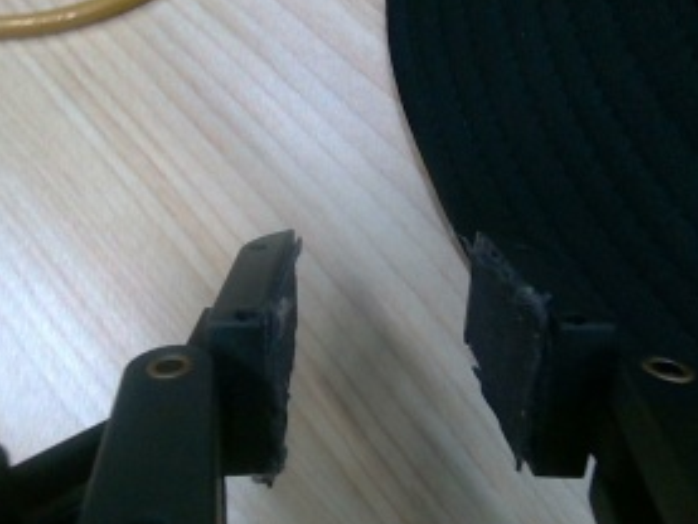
From the viewpoint of this shot, is point (414,71) under 10 centimeters away?
=> no
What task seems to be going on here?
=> The gripper is open above a wooden-looking surface, but it isn't clear what task it's doing.
What is the depth value of point (464,376) (centimetres)? No need to be exact.
=> 14
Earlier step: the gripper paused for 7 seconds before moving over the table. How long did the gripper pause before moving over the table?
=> It paused for 7 seconds.
Taking 9.5 centimeters as the threshold, is the point seen at (631,142) beyond it from the camera?
=> yes
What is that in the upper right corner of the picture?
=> A dark round object with concentric ridges
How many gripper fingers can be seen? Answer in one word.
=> Two
